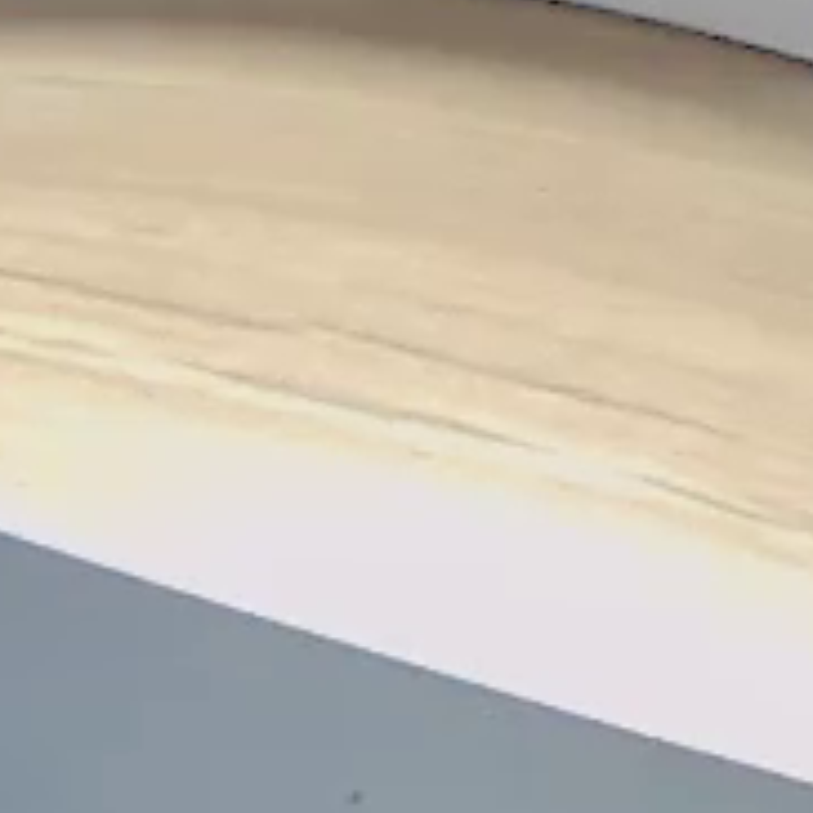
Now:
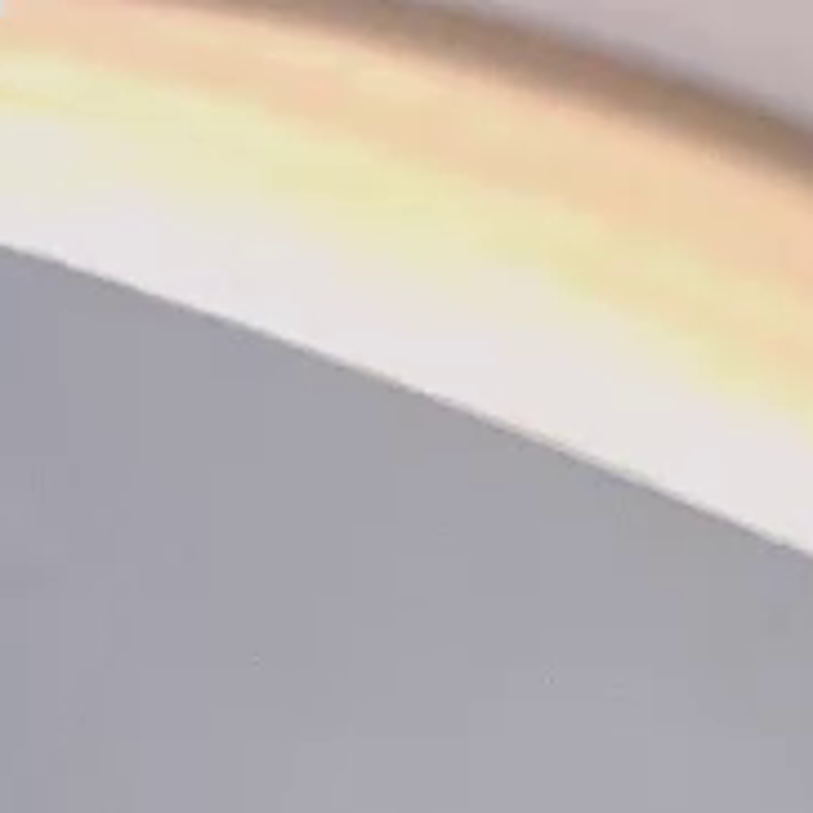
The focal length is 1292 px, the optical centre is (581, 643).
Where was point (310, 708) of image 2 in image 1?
out of view
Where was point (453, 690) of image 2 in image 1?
out of view
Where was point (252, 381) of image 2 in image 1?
out of view
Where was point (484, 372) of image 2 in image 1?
out of view
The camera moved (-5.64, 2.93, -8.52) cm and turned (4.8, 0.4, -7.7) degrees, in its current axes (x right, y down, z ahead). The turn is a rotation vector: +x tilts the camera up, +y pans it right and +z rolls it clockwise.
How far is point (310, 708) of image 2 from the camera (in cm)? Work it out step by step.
Same point in image 1: out of view, so can't triangulate
Depth by eye ≈ 19.9 cm
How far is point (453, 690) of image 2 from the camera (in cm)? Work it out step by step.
Same point in image 1: out of view, so can't triangulate
Depth by eye ≈ 20.1 cm
